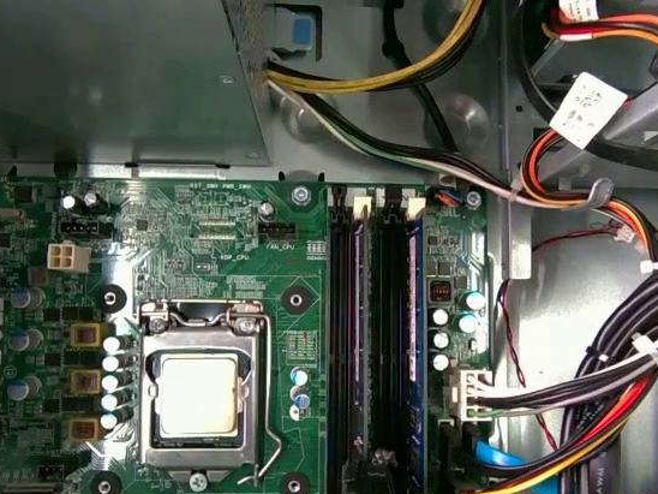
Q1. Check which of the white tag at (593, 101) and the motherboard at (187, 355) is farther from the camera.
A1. the motherboard

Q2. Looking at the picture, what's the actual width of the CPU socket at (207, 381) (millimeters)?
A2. 49 mm

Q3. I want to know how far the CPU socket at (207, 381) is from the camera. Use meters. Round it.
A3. 0.19 m

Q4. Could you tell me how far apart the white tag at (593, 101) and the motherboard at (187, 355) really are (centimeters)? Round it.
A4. 16 cm

